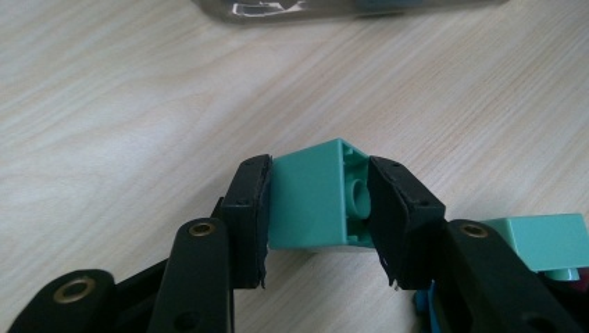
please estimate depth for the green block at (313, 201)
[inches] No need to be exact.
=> ~4 in
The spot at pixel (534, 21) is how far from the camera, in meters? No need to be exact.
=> ~0.18 m
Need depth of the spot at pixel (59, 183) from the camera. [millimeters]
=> ~121 mm
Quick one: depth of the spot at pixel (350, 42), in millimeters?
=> ~157 mm
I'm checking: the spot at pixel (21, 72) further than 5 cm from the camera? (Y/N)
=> Y
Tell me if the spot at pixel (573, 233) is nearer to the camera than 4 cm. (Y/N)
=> N
